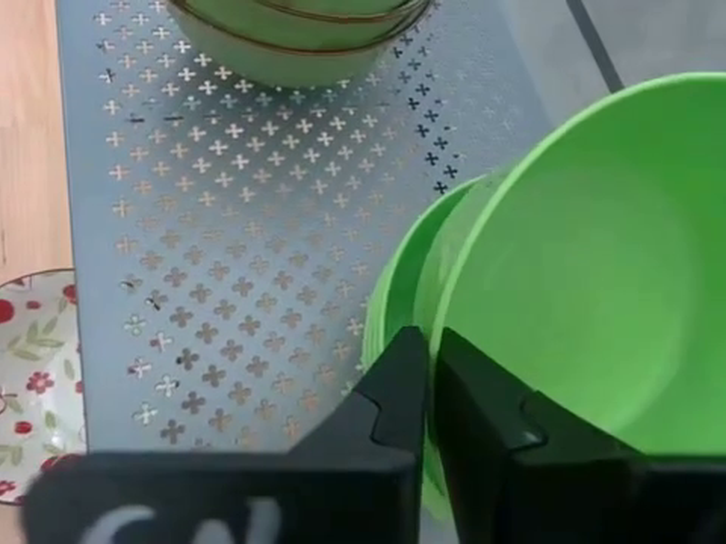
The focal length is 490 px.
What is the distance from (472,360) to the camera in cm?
8.4

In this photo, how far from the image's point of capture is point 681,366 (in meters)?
0.159

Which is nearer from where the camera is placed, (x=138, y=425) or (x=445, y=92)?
(x=138, y=425)

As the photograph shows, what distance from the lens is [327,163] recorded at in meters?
0.223

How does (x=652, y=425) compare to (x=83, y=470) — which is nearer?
(x=83, y=470)

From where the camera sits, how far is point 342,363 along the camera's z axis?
193 millimetres

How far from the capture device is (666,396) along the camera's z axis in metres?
0.159

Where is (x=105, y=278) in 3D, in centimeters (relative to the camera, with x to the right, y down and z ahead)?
(-9.6, 0.3, 18.3)

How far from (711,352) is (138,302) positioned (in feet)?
0.652

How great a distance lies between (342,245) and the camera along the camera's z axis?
21.1 centimetres

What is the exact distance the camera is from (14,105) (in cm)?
36.2

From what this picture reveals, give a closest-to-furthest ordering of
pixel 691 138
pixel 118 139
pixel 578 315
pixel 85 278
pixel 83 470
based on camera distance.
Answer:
pixel 83 470, pixel 691 138, pixel 578 315, pixel 85 278, pixel 118 139

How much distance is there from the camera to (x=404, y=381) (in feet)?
0.247

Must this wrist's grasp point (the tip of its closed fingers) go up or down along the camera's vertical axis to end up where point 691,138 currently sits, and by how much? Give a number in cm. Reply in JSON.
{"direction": "up", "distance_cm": 5.4}

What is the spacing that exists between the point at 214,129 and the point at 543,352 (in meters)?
0.164

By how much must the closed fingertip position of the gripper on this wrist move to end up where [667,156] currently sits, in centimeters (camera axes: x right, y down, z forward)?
(7.2, -5.1, 2.5)

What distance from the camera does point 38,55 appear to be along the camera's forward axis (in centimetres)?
38.1

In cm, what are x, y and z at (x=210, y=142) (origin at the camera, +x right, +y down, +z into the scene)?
(-6.6, -5.6, 21.3)

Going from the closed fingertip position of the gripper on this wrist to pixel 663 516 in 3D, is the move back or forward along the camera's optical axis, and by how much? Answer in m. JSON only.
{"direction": "back", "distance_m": 0.074}

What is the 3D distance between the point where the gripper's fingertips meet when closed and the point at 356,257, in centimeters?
10.5

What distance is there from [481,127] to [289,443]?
179 millimetres

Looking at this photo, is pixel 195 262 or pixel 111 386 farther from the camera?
pixel 195 262

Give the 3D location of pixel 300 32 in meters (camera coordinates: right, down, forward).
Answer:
(-0.022, -0.083, 0.168)

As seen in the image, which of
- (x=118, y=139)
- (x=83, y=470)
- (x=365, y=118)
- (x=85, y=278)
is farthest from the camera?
(x=365, y=118)

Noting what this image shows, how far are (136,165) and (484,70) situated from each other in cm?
18.4

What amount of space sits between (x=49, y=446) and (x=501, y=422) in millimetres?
302
